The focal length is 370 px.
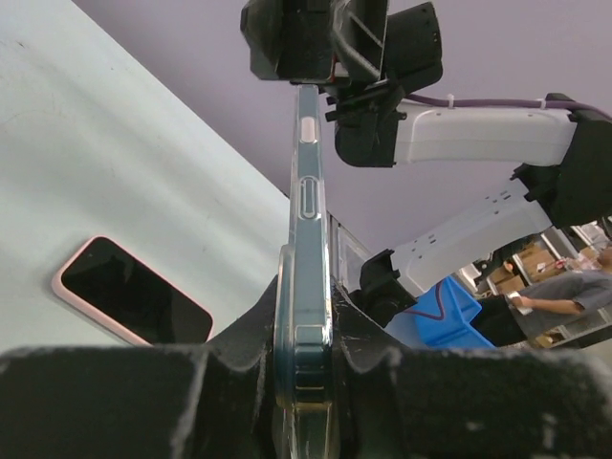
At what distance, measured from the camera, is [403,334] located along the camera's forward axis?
79.8 centimetres

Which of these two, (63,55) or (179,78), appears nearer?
(63,55)

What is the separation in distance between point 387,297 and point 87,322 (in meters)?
0.364

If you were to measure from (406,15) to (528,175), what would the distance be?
0.765ft

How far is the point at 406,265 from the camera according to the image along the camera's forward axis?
0.507 meters

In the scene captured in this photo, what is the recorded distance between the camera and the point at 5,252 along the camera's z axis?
0.963ft

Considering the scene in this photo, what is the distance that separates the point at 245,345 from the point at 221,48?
26.26 inches

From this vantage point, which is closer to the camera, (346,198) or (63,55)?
(63,55)

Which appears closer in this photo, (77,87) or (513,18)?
(77,87)

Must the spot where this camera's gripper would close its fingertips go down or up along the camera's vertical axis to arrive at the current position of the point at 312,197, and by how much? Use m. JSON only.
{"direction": "up", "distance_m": 0.028}

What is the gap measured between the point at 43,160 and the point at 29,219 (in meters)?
0.077

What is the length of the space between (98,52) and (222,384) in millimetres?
633

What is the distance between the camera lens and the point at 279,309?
0.100 m

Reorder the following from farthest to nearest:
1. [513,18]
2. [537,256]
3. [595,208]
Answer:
[537,256] → [513,18] → [595,208]

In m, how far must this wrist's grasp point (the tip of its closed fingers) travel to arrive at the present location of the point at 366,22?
0.203

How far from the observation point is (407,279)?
1.663ft

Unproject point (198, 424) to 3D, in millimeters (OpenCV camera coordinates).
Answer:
(-11, 19, 37)

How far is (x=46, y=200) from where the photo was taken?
1.131 feet

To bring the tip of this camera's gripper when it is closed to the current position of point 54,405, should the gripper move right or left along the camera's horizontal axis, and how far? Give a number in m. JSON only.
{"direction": "left", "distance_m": 0.019}

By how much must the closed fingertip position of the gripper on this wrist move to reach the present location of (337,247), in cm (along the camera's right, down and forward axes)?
(6.0, 1.3, 63.0)

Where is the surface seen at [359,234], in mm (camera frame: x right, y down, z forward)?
(116, 5, 872)

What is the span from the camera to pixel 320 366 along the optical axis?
0.082 metres

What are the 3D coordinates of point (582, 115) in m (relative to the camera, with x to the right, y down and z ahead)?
(0.272, -0.116, 0.367)

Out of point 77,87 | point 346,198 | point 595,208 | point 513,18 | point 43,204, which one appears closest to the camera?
point 43,204

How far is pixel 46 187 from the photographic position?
35.1 centimetres

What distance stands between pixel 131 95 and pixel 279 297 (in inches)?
21.57

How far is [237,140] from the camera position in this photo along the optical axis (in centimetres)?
73.0
